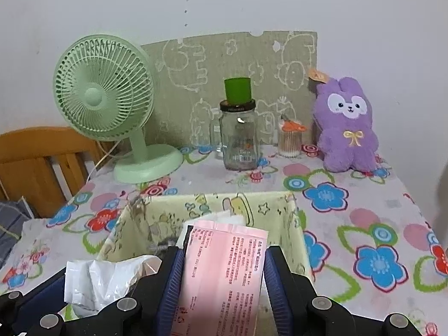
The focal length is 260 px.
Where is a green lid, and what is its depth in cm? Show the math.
Location: (238, 88)
Endpoints: (236, 77), (239, 104)
Span in the image = sqrt((239 - 236)**2 + (104 - 77)**2) = 27 px
Actual span ~ 5.1 cm
Distance = focal length * actual span / span in the image = 260 * 5.1 / 27 = 49.1 cm
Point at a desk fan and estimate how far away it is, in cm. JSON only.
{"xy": [103, 81], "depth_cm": 39.1}
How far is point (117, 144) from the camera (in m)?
0.705
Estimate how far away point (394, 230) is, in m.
0.341
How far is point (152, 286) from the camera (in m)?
0.088
